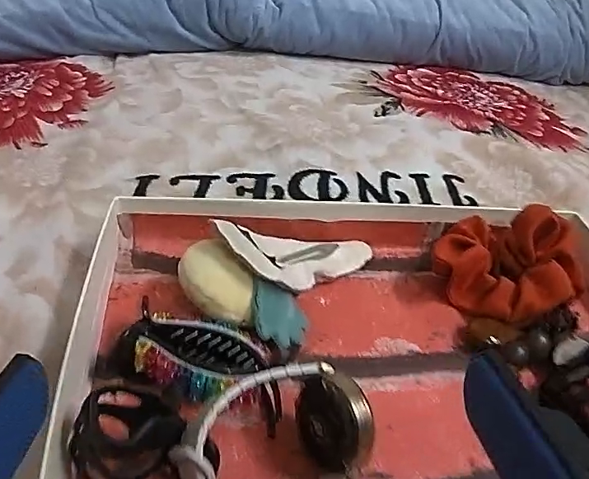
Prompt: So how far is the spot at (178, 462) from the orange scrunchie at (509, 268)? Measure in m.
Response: 0.224

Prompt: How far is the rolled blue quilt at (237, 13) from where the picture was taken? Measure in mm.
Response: 622

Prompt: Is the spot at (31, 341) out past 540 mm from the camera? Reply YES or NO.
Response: NO

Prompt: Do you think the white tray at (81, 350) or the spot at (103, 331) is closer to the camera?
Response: white tray at (81, 350)

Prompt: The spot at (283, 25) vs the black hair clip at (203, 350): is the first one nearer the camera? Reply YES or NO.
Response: NO

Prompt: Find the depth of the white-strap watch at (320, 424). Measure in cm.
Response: 19.3

